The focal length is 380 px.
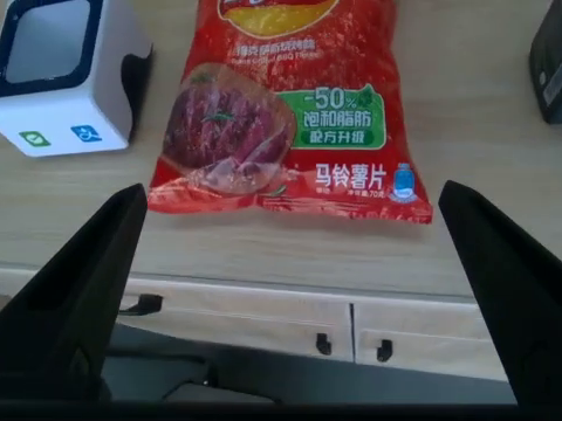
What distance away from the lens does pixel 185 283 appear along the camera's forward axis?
0.740ft

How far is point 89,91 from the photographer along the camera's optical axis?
22.0cm

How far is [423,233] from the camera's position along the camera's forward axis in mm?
208

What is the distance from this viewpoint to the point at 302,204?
0.213 m

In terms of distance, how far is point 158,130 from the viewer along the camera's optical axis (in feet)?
0.871

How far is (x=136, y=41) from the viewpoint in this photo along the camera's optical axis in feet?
0.892

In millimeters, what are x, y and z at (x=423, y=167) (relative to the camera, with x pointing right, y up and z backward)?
(81, 24, -222)

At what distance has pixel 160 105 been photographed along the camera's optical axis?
27.2cm

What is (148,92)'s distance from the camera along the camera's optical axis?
0.278 metres

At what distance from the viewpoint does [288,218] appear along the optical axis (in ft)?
0.733
